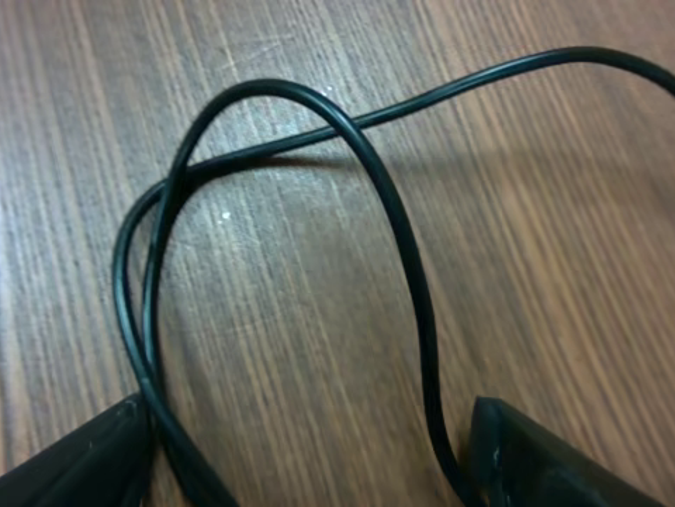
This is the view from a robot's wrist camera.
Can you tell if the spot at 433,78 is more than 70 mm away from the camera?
Yes.
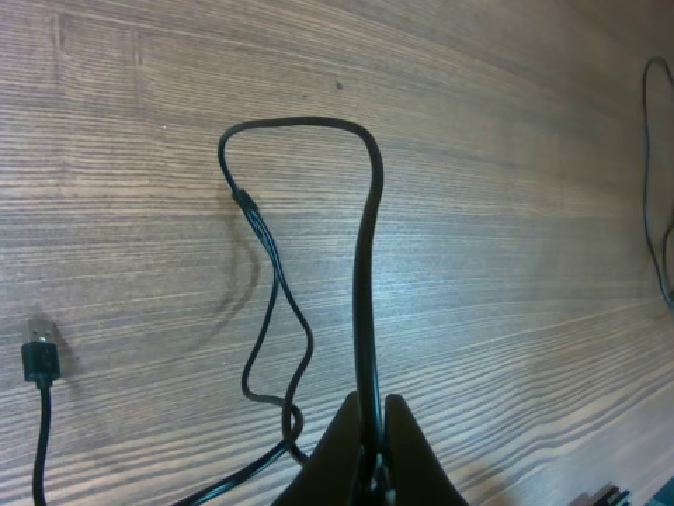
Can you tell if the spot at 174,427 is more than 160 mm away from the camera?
Yes.
